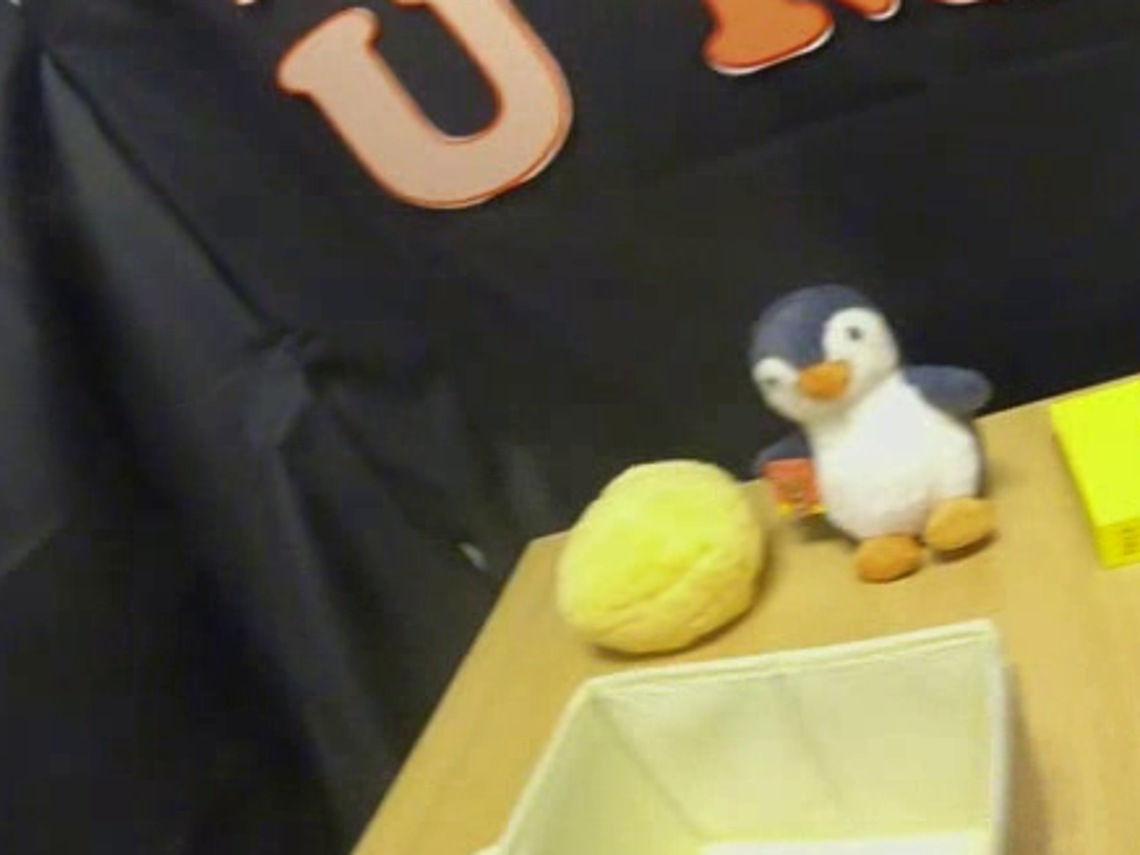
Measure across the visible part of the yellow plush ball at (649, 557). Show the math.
Physical size: about 15.9 cm
Opposite edges: (556, 557), (770, 557)
Size in the image = 770 - 556 = 214 px
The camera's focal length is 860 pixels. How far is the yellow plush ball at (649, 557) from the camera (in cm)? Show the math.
Distance = focal length * physical size / size in the image = 860 * 15.9 / 214 = 63.9 cm
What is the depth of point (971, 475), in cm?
54.7
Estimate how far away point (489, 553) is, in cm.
116.6
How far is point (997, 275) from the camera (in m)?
0.663
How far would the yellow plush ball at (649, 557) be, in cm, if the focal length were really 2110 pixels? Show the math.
Distance = focal length * physical size / size in the image = 2110 * 15.9 / 214 = 156.8 cm
